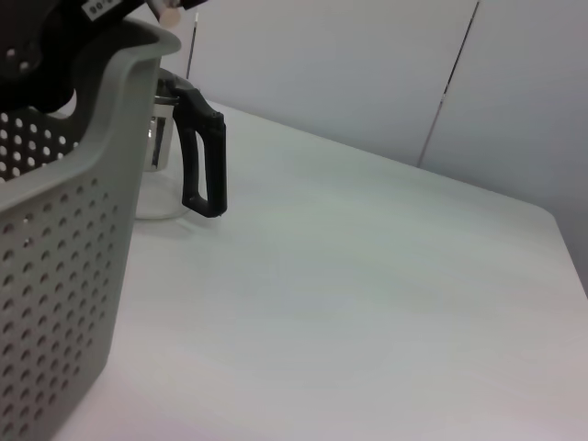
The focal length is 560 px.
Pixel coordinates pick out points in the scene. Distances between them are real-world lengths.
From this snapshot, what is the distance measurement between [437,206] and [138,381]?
0.484m

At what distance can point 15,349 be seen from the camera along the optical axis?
0.693 ft

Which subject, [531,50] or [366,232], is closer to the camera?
[366,232]

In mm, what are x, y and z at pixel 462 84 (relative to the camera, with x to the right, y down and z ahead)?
(248, -200, 802)

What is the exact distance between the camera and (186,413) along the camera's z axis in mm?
318

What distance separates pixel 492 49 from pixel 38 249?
2.379 ft

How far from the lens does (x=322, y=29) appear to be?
81.6 cm

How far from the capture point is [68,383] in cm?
26.8

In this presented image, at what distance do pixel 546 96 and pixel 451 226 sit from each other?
27.0 cm

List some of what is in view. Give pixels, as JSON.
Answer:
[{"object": "black handle", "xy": [203, 165]}]

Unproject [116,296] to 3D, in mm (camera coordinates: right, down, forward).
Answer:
(-89, 38, 293)

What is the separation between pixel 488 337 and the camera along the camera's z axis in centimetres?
46.5

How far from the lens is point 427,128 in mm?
837

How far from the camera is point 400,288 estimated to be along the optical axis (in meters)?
0.503

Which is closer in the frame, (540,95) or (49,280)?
(49,280)

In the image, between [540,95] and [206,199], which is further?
[540,95]

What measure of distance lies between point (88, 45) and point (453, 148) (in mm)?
654

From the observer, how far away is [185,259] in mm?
461
